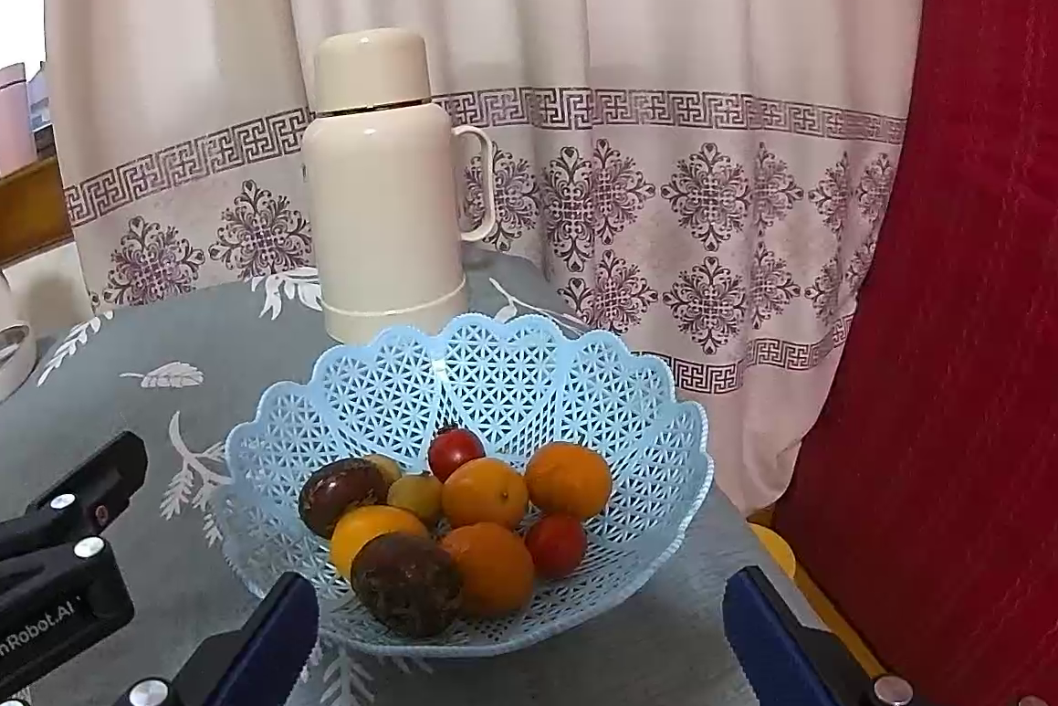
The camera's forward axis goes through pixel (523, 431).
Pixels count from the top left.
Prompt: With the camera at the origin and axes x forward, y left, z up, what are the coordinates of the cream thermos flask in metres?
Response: (0.355, 0.102, 0.198)

